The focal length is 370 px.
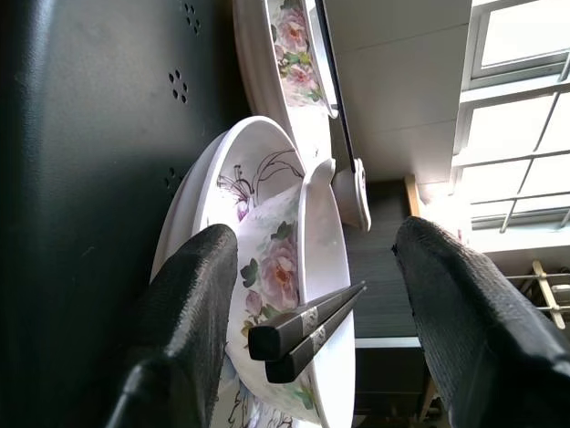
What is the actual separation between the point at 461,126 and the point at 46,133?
0.94 meters

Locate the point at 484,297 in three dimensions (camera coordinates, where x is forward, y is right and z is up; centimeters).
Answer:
(6.2, 3.4, -1.4)

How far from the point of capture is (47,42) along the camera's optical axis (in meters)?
0.11

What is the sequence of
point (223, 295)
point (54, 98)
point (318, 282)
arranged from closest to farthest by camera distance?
point (223, 295)
point (54, 98)
point (318, 282)

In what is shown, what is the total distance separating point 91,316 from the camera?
114 millimetres

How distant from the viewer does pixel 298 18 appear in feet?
0.81

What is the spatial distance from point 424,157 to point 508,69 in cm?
25.2

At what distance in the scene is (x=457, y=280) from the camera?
68 millimetres

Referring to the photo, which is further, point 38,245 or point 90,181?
point 90,181

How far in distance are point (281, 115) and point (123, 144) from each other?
0.13 meters

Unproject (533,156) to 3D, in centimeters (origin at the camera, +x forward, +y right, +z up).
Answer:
(94.8, 64.5, 14.9)

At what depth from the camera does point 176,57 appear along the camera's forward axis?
0.619 ft

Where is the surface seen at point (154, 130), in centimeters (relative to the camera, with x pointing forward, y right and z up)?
(16.1, -5.8, 3.7)

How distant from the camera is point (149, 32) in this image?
0.17m

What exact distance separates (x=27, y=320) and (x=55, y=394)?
0.02 metres

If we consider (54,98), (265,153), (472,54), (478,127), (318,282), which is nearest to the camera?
(54,98)

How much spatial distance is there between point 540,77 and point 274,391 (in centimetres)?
93.4

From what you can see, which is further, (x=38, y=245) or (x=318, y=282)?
(x=318, y=282)

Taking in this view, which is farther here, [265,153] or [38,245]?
[265,153]

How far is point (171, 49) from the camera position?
186 millimetres

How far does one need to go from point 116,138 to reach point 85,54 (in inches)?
1.17

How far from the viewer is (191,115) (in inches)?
7.73

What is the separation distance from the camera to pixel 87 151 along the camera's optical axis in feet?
0.40
